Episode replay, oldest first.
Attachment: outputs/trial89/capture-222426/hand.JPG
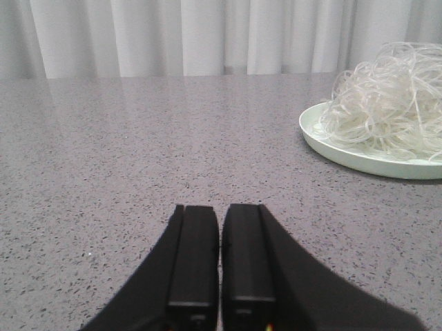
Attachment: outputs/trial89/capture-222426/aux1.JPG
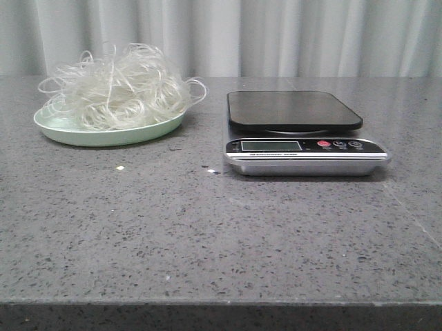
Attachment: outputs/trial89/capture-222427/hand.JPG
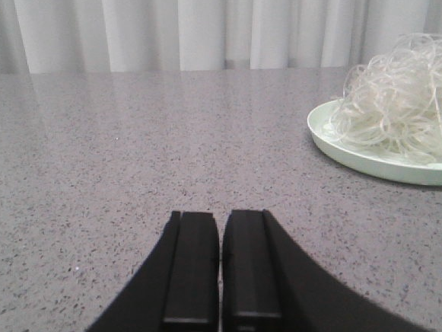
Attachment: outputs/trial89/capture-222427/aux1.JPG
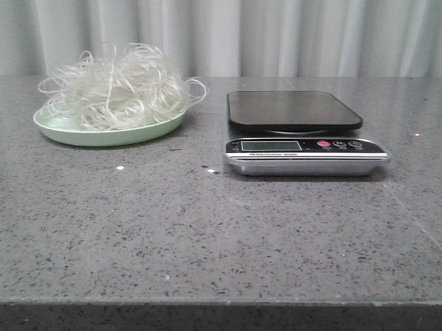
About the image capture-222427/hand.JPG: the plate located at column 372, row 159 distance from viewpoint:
0.295m
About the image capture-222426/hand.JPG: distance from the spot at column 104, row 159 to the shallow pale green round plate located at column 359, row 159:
0.246m
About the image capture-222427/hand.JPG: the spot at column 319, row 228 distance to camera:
0.251m
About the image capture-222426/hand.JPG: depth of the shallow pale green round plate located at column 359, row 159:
0.296m
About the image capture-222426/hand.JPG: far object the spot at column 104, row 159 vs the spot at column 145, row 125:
the spot at column 145, row 125
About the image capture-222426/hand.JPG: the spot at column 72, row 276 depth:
0.204m
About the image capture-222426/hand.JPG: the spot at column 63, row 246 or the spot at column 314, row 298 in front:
the spot at column 314, row 298
